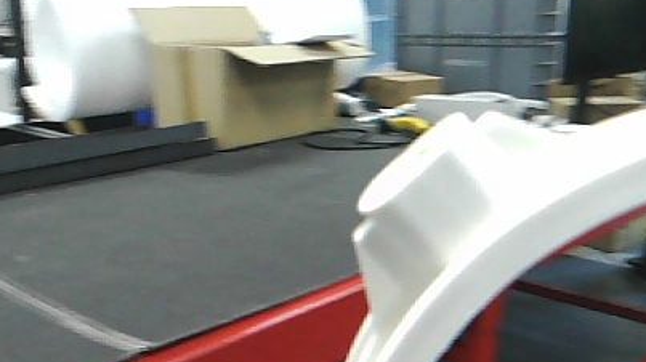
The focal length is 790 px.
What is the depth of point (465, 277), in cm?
9.6
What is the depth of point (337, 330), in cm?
102.2
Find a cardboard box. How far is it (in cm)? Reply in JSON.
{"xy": [398, 87], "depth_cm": 226.2}
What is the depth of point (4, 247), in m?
1.27
